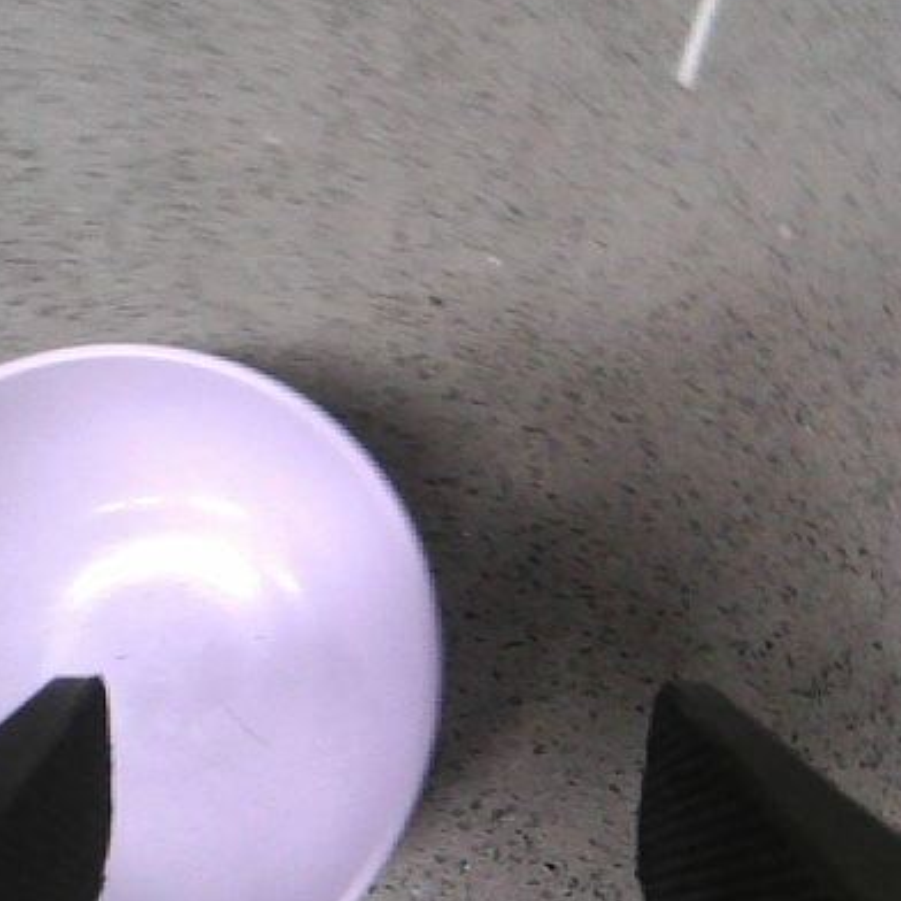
how far in front of the tool tip is the bowl, along the approach
(Unit: meters) Number only.
Answer:
0.151
Is the bowl on the gripper's line, within 0.04m?
Answer:
No.
